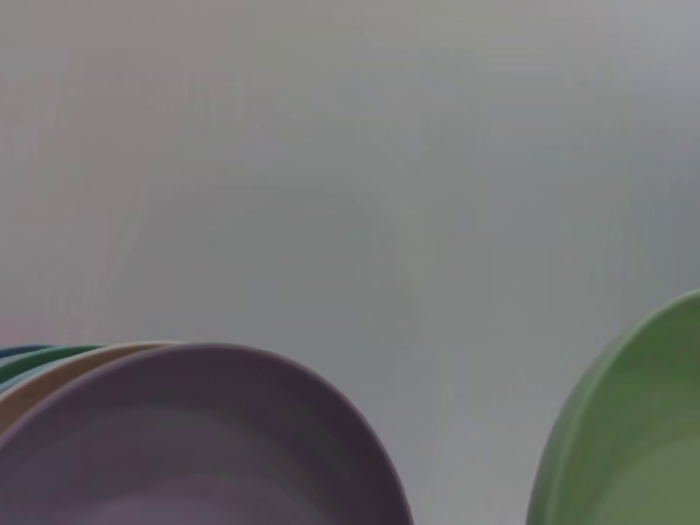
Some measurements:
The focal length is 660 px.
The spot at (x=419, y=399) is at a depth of 521 mm.
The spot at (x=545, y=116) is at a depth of 581 mm.
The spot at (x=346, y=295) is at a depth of 502 mm.
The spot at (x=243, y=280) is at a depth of 474 mm.
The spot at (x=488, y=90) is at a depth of 560 mm.
